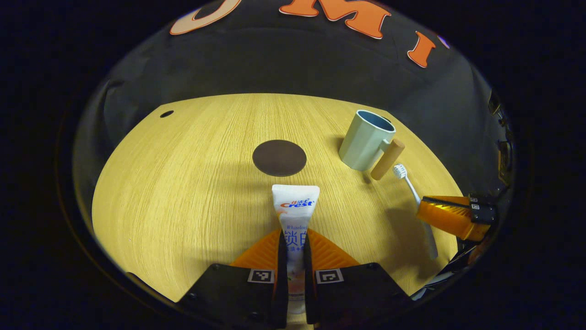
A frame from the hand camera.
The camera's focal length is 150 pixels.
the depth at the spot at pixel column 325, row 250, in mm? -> 90 millimeters
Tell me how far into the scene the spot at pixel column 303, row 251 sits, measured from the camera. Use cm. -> 9.4 centimeters
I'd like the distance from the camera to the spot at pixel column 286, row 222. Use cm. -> 11.5 centimeters
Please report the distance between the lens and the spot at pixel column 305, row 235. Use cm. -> 11.0 centimeters
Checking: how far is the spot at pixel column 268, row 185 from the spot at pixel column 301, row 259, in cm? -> 13.6 centimeters
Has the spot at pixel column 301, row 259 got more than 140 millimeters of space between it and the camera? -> no
